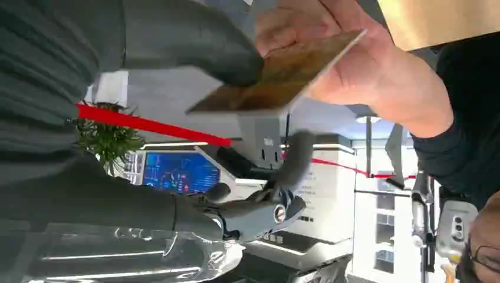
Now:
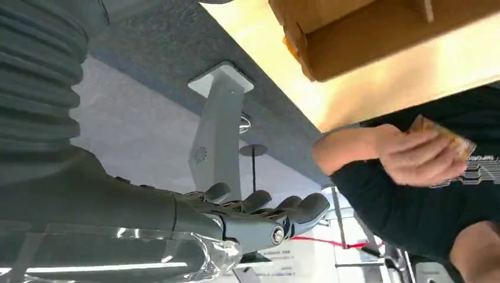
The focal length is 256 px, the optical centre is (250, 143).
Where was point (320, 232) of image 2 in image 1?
[345, 159]
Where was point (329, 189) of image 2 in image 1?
[364, 119]
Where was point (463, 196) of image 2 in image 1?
out of view
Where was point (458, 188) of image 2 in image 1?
out of view
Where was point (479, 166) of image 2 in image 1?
out of view
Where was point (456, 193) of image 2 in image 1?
out of view
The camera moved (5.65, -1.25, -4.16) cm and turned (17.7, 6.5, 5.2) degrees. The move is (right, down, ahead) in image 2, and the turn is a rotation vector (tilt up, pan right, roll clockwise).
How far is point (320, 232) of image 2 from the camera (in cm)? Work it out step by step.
In image 1: (345, 159)
Lens distortion: small
Without the rotation = (345, 159) rotated by (-17.7, -6.5, -5.2) degrees = (323, 233)
Parallax in x = 323 − 320 = 3 px, too small to triangulate
Depth by eye ≈ 612.0 cm
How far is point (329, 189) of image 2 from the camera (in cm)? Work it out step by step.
In image 1: (364, 119)
Lens distortion: small
Without the rotation = (364, 119) rotated by (-17.7, -6.5, -5.2) degrees = (333, 190)
Parallax in x = 333 − 329 = 4 px, too small to triangulate
Depth by eye ≈ 474.7 cm
